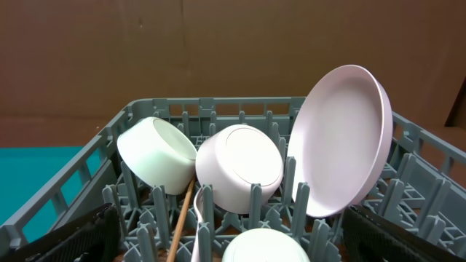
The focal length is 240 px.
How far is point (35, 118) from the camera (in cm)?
65.7
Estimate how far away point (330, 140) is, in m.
0.310
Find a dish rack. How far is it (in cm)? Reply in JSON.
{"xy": [416, 196], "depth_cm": 34.2}
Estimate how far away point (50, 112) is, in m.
0.662
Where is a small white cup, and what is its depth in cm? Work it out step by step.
Location: (156, 148)
Opposite edges: (128, 129), (190, 179)
Apparent size = √((190 − 128)² + (179 − 129)²) = 80 px
Real size ≈ 10.4 cm
Depth = focal length × real size ÷ apparent size = 240 × 10.4 ÷ 80 = 31.2 cm
